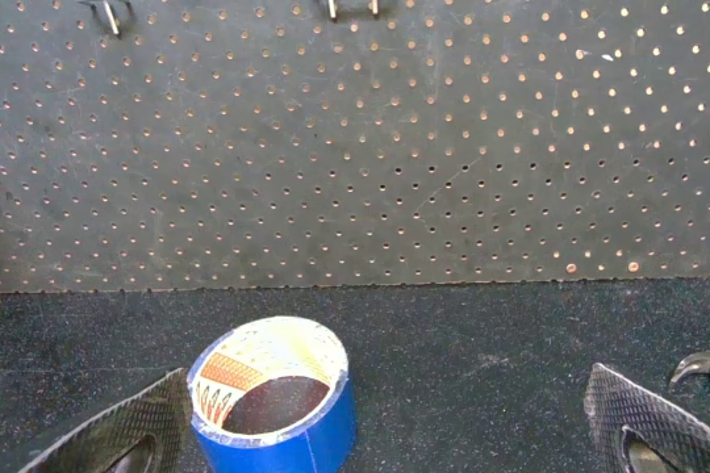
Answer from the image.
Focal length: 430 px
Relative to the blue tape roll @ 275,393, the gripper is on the right.
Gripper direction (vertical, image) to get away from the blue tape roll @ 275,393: up.
